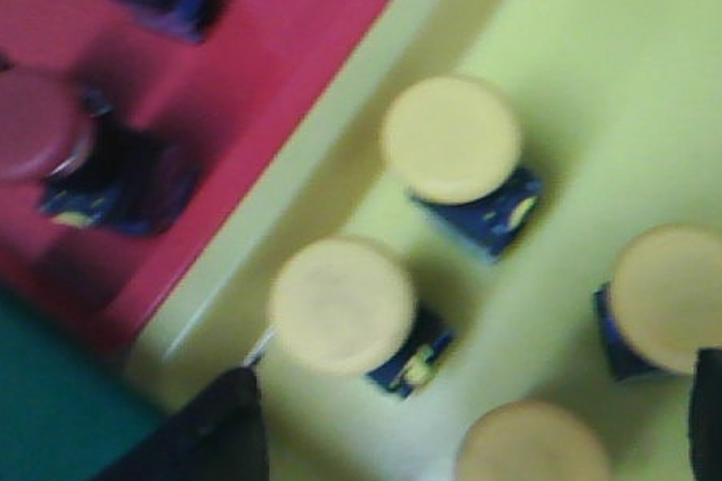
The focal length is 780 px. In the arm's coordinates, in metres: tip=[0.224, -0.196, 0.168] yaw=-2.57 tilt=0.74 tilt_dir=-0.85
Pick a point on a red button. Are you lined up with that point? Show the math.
Red button: pixel (24, 120)
Spot straight below the gripper: (534, 455)
Error right in the image ≈ -0.140 m
Error up in the image ≈ 0.095 m
Image right, in the arm's axes = (cos(yaw), sin(yaw)) = (cos(-2.57), sin(-2.57)) = (-0.841, -0.541)
Image up, in the arm's axes = (-sin(yaw), cos(yaw)) = (0.541, -0.841)
Move = error right · image right + error up · image up = -0.140 · (-0.841, -0.541) + 0.095 · (0.541, -0.841) = (0.169, -0.004) m
Target = tip + move = (0.224, -0.196) + (0.169, -0.004) = (0.393, -0.200) m
Length of the move = √(0.169² + (-0.004)²) = 0.169 m
Lined up (within 0.02 m)? 0.169 ≥ 0.02, so no
